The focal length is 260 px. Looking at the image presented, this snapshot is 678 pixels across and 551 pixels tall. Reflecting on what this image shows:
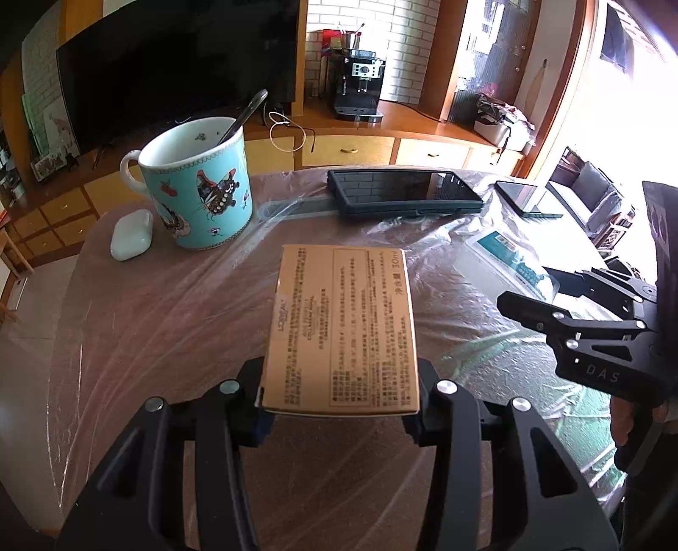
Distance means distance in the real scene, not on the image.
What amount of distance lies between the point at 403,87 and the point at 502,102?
2.094 feet

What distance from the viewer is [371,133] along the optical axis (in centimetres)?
103.3

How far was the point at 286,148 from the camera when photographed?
1.014 m

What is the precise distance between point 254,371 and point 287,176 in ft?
0.706

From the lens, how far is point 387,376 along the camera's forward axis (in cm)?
6.8

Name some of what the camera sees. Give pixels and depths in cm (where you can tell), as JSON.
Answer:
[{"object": "floss box", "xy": [504, 259]}, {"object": "turquoise butterfly mug", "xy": [199, 187], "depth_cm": 14.5}, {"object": "white earbud case", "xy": [131, 235], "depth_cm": 17.2}]

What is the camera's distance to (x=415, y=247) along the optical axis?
0.680 feet

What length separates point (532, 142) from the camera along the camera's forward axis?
3.600 ft

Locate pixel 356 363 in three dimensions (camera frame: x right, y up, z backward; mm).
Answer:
(6, -24, -70)

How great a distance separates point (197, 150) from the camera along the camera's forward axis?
0.184 meters

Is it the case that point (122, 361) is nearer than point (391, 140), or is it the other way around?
point (122, 361)

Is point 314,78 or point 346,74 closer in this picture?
point 346,74

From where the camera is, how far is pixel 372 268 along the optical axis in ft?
0.279

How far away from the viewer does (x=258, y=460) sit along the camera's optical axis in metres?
0.109

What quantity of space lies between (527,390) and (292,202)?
0.251m

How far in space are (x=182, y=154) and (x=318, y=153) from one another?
1.002m

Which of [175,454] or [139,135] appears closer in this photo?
[175,454]

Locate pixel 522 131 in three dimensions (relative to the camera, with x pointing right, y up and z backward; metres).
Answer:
(1.080, 0.839, -1.045)
